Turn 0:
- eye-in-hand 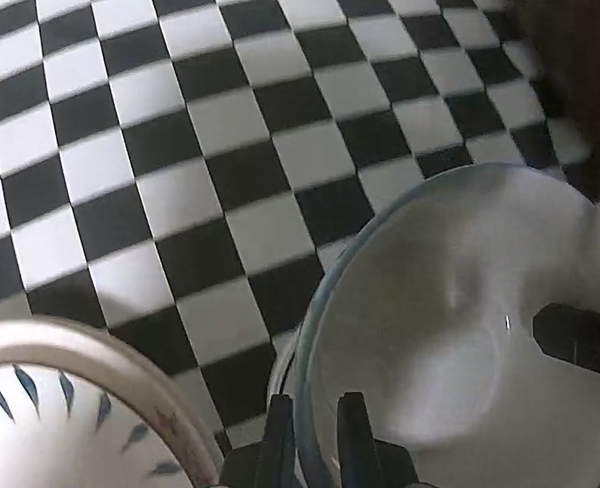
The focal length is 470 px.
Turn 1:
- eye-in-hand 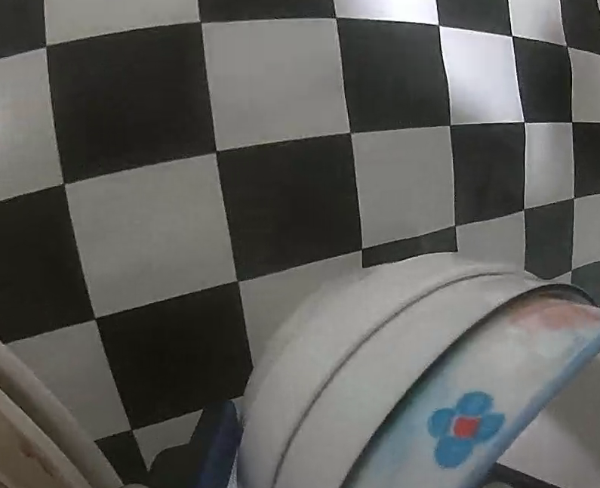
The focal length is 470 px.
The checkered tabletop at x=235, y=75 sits 138 millimetres from the camera.
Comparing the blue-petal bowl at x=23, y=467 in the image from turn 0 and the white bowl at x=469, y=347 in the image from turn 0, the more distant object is the blue-petal bowl.
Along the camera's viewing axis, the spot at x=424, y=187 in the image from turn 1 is 175 millimetres out.
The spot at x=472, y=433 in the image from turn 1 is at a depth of 76 millimetres.
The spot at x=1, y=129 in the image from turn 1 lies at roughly 111 millimetres from the camera.
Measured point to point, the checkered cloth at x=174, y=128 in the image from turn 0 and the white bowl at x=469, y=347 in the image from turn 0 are 226 millimetres apart.
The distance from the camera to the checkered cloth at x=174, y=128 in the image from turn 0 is 289 millimetres.
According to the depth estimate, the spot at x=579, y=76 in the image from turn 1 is 207 millimetres from the camera.
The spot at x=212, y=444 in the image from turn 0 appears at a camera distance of 219 millimetres.
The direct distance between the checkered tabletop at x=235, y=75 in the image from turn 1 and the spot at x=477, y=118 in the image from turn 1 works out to 103 millimetres.
